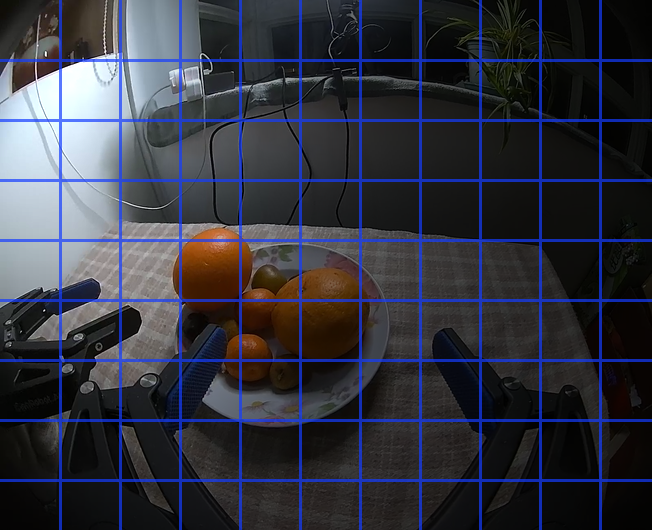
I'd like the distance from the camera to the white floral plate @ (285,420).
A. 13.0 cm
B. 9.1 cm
A.
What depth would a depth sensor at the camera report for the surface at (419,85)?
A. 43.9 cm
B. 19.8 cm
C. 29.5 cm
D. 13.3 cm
C.
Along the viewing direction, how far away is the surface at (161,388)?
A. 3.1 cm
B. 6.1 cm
B.
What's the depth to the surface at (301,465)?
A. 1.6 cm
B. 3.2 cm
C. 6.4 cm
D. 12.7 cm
D.
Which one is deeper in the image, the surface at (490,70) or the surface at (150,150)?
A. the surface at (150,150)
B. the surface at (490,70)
A.
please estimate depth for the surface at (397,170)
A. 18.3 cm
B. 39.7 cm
B.
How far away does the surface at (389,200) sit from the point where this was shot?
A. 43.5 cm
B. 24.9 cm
A.
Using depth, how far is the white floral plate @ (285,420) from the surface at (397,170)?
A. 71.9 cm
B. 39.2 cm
B.
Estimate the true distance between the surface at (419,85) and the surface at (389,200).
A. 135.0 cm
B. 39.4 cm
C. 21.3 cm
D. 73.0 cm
C.
